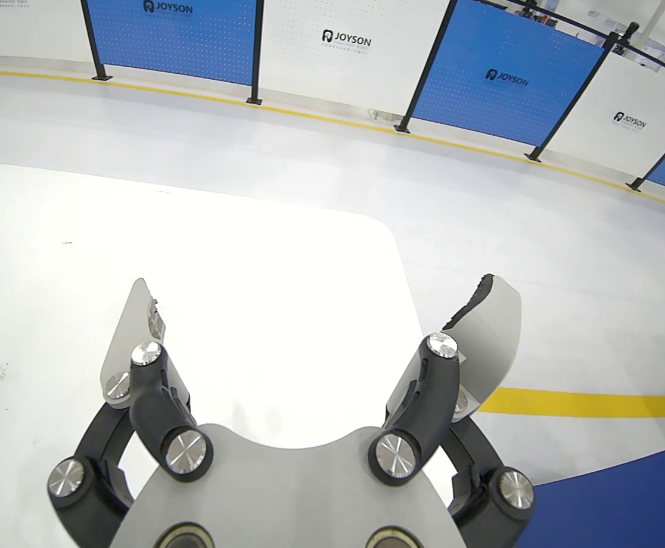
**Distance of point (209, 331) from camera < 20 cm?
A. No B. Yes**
A

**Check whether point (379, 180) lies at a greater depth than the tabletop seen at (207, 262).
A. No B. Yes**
B

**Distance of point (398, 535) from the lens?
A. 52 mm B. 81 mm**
A

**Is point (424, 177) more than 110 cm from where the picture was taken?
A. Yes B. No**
A

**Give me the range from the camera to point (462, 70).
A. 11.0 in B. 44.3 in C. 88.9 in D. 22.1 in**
C

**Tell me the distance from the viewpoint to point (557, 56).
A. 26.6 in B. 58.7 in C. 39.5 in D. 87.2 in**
D

